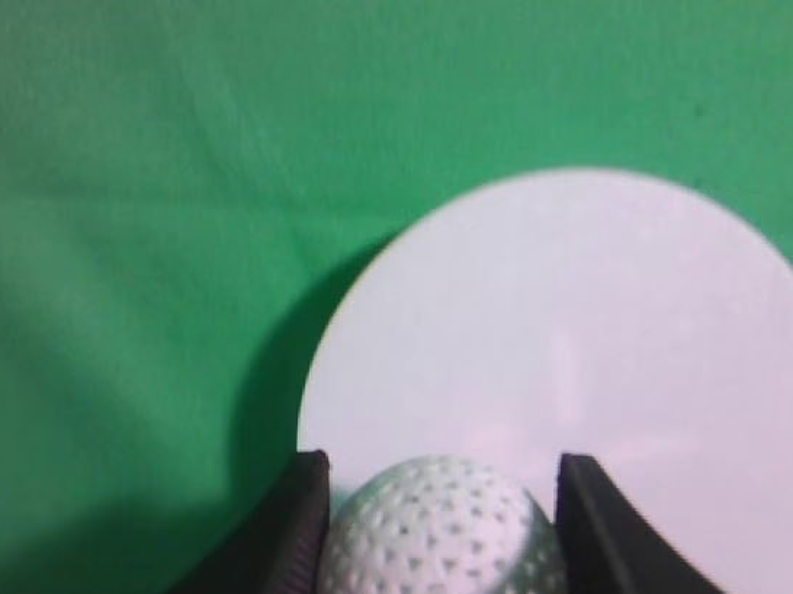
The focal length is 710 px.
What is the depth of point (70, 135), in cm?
17.8
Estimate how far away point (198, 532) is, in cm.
17.9
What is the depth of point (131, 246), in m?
0.18
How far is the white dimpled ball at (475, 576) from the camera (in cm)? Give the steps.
True span ≈ 3.4 cm
Opposite edges: (320, 576), (564, 576)
Span in the image = 564 - 320 = 244 px
Distance from the camera = focal length * true span / span in the image = 710 * 3.4 / 244 = 9.9 cm
